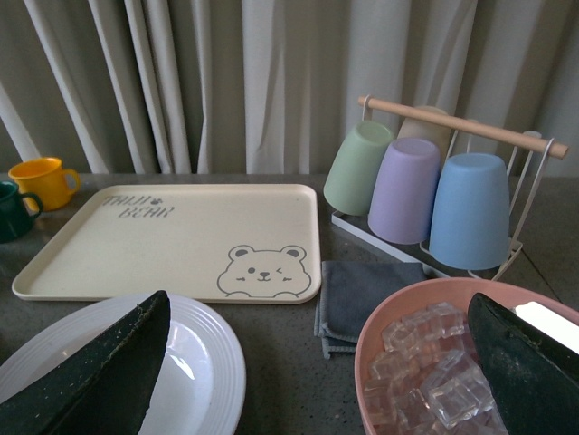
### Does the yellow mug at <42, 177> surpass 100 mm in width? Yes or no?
no

